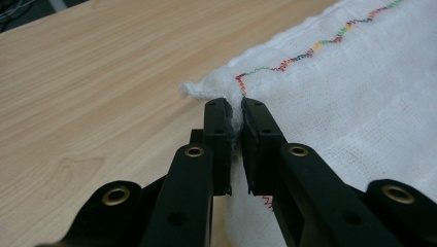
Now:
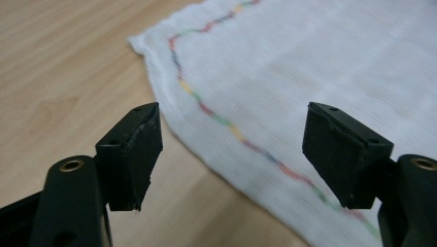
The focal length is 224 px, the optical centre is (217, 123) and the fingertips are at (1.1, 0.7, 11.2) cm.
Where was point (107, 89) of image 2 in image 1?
[138, 150]
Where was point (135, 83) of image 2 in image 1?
[170, 147]
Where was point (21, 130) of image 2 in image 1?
[35, 191]
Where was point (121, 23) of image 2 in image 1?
[160, 72]
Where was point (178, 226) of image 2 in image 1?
out of view
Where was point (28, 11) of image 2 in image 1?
[64, 49]
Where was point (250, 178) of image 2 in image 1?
out of view
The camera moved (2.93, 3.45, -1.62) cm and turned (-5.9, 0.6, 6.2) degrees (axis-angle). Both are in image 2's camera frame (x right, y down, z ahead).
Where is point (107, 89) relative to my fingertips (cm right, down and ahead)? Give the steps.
In image 1: (138, 150)
Lens distortion: small
With the camera's turn undone = (138, 150) rotated by (5.9, -0.6, -6.2) degrees = (138, 135)
Parallax in y = 135 - 89 = 46 px
Pixels from centre = 135 - 123 = 12 px
Depth = (focal length * move down - pixels from centre * move ahead) / parallax = (224 * 3.45 - 12 * (-1.62)) / 46 = (772.8 - (-19.44)) / 46 = 792.24 / 46 = 17.2 cm
Right of the camera = (x - centre x) * depth / focal length = (107 - 217) * 17.2 / 224 = -8.4 cm
Down from the camera = (y - centre y) * depth / focal length = (89 - 123) * 17.2 / 224 = -2.6 cm
From the fingertips = (right, down, depth) - fingertips = (-8.4, -2.6, 17.2) - (1.1, 0.7, 11.2) = (-9.5, -3.3, 6.0) cm
Between the fingers? no
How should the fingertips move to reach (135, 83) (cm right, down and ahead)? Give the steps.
In image 1: (170, 147)
Lens distortion: small
With the camera's turn undone = (170, 147) rotated by (5.9, -0.6, -6.2) degrees = (169, 129)
Parallax in y = 129 - 83 = 46 px
Pixels from centre = 129 - 123 = 6 px
Depth = (focal length * move down - pixels from centre * move ahead) / parallax = (224 * 3.45 - 6 * (-1.62)) / 46 = (772.8 - (-9.72)) / 46 = 782.52 / 46 = 17.0 cm
Right of the camera = (x - centre x) * depth / focal length = (135 - 217) * 17.0 / 224 = -6.2 cm
Down from the camera = (y - centre y) * depth / focal length = (83 - 123) * 17.0 / 224 = -3.0 cm
From the fingertips = (right, down, depth) - fingertips = (-6.2, -3.0, 17.0) - (1.1, 0.7, 11.2) = (-7.3, -3.7, 5.8) cm
Between the fingers? no
